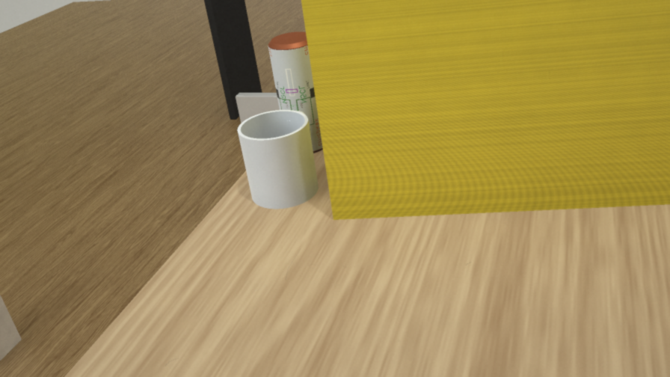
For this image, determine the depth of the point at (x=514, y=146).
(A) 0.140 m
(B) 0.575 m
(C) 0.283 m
(B)
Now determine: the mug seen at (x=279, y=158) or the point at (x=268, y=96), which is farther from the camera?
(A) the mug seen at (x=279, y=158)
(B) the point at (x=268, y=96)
(B)
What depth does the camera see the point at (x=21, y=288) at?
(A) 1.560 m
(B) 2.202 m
(B)
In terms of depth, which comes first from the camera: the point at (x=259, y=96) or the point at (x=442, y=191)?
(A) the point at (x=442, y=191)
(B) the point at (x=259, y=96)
(A)
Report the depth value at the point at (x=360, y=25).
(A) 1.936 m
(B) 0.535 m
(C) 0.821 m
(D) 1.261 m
(B)
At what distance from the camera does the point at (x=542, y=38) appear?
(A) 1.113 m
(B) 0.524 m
(B)
